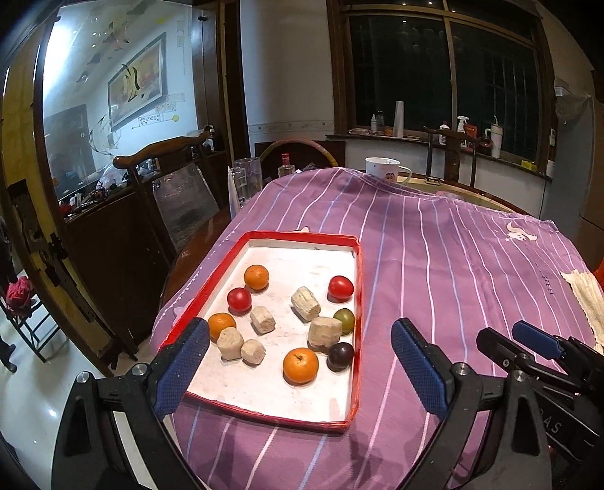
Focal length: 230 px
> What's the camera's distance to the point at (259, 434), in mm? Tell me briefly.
From where the picture was taken, the point at (259, 434) is about 158mm away.
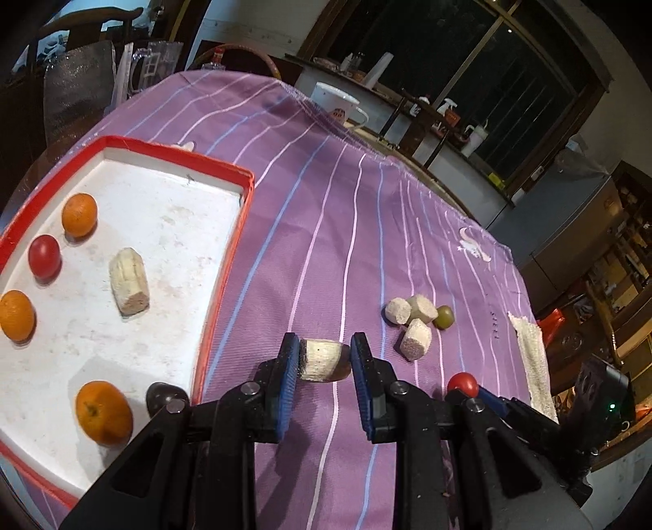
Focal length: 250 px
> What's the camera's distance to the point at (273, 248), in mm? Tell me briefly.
From where the picture was taken, the point at (273, 248) is about 222mm away.
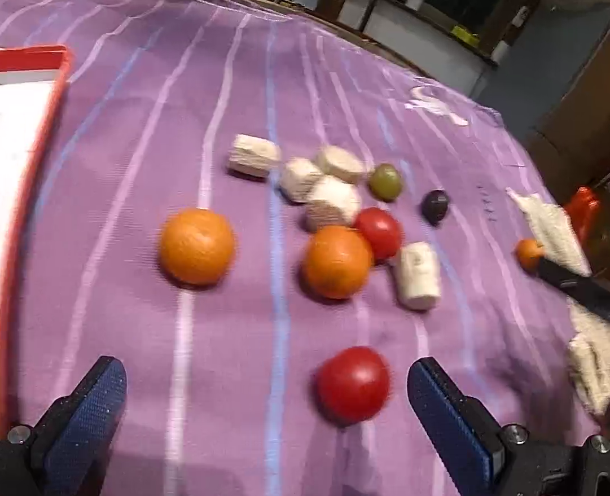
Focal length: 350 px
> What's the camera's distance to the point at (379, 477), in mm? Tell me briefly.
From where the picture was taken, the point at (379, 477) is about 126mm away.
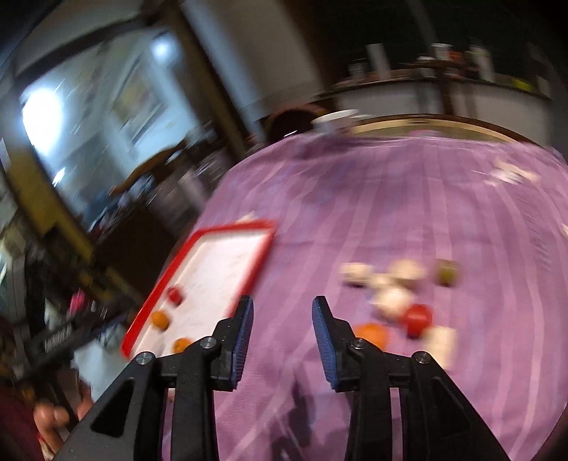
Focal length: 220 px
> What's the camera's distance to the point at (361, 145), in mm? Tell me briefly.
From where the picture was taken, the point at (361, 145) is about 483mm away.
